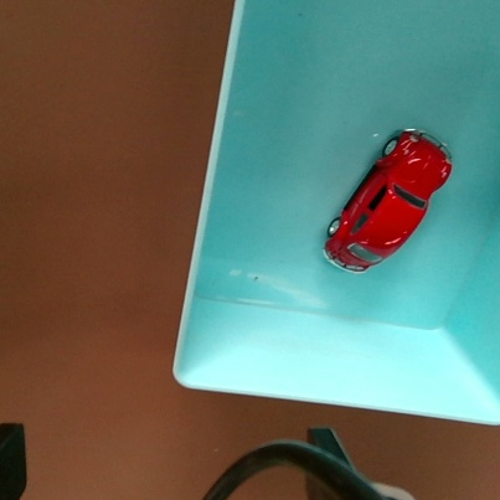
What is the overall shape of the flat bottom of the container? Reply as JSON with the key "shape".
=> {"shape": "rectangular"}
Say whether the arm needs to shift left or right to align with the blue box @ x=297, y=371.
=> right
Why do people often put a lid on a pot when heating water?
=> To make it boil faster
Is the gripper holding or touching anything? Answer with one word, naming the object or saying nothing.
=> Nothing
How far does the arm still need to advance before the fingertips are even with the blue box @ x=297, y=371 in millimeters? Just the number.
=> 174
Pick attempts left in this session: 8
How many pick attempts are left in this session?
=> There are 8 pick attempts left in this session.
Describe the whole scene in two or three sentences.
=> A red toy car sits inside a light turquoise plastic bin on a plain brown surface. Only part of the bin is in view. Dark parts that look like a gripper and a black cable show along the bottom edge.
